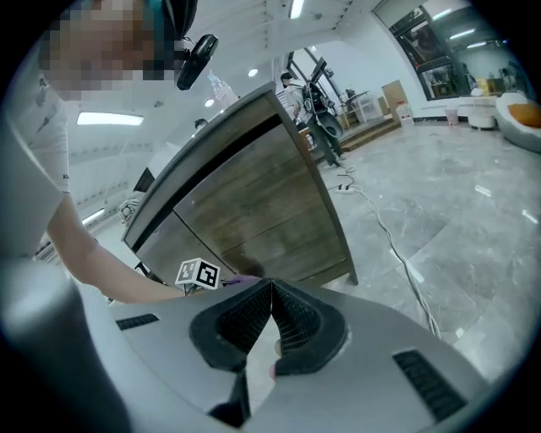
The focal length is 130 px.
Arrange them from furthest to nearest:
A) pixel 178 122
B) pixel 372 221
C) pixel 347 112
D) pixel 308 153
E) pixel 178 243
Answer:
pixel 347 112, pixel 178 122, pixel 372 221, pixel 178 243, pixel 308 153

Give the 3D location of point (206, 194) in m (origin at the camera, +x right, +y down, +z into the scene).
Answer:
(-0.167, -0.057, 0.306)

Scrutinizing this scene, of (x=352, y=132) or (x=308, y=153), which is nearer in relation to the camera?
(x=308, y=153)

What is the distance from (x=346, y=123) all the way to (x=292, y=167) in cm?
464.3

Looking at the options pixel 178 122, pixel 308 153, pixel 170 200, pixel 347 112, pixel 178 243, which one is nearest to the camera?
pixel 308 153

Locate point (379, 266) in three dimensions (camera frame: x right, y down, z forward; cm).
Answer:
(50.8, 23.3, 47.3)

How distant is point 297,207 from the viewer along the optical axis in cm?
32.3

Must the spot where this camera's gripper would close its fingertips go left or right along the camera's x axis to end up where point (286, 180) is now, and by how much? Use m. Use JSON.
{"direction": "right", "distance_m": 0.041}

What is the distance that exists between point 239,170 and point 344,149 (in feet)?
8.865

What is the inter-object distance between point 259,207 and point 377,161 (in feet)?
5.606

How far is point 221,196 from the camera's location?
12.18 inches

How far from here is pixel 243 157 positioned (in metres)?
0.270

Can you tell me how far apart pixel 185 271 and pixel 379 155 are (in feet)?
7.132

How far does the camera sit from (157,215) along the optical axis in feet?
1.062

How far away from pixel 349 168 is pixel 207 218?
178.4 centimetres

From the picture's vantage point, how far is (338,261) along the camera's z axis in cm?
41.2

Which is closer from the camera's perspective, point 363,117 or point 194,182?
point 194,182

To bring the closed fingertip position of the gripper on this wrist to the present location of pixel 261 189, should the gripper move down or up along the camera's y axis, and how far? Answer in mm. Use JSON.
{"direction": "up", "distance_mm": 121}

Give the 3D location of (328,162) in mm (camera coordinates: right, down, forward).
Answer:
(939, -902, 1925)

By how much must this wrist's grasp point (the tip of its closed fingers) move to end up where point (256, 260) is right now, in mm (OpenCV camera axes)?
(-42, 90, 299)

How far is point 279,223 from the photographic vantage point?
34.3cm

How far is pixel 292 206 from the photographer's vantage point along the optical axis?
1.055 feet

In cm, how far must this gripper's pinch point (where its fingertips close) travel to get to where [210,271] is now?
24.3

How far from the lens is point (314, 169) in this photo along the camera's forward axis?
0.278m

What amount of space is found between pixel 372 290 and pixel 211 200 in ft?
2.283

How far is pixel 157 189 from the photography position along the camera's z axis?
0.288m

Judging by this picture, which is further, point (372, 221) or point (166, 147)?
point (166, 147)
